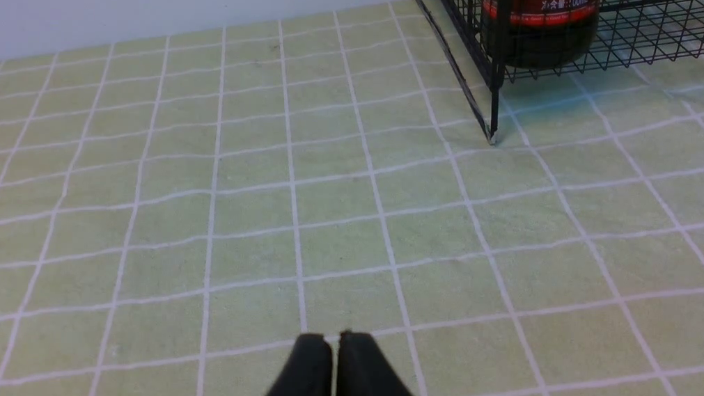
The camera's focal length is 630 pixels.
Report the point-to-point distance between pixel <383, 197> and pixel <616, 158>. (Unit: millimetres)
137 millimeters
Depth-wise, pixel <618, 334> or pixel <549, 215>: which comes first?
pixel <618, 334>
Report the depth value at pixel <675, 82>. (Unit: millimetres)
430 millimeters
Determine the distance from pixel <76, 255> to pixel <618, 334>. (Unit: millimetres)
280 millimeters
